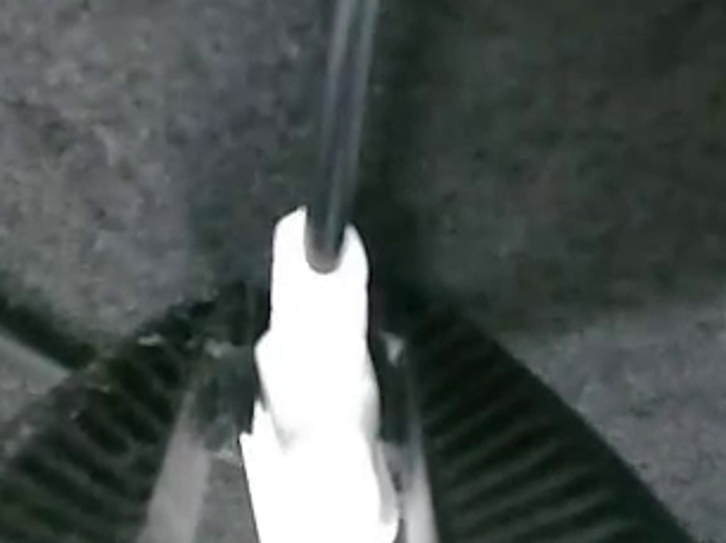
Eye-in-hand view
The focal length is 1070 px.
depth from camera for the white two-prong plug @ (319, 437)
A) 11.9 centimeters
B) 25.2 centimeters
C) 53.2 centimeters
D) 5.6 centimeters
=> A) 11.9 centimeters
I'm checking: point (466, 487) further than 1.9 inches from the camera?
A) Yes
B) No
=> A) Yes
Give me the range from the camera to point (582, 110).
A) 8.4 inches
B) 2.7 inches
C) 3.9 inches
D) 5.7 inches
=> C) 3.9 inches
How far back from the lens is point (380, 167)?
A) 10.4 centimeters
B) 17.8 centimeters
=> A) 10.4 centimeters
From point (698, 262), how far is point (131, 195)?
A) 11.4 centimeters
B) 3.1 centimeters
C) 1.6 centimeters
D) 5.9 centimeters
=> D) 5.9 centimeters
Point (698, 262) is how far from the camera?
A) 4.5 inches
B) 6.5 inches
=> A) 4.5 inches
